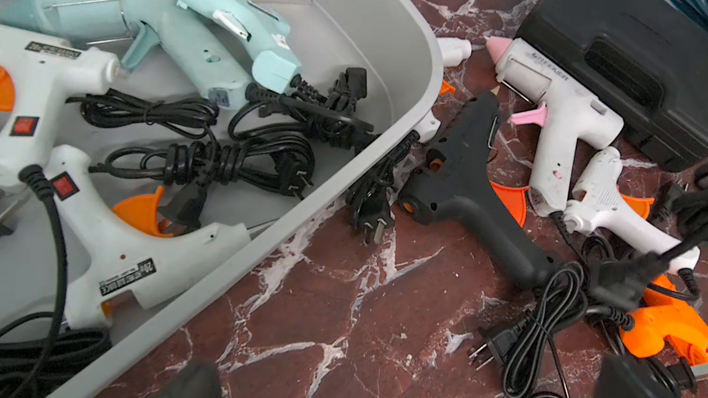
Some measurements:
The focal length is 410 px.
the orange gun seen at column 668, row 319 side relative to gripper (left/right): Right.
fingers to the white hot melt glue gun seen at column 140, row 265 forward along the gripper's pointing direction: 5.1 inches.
the white hot melt glue gun seen at column 140, row 265 L-R distance from jaws: 6.4 inches left.
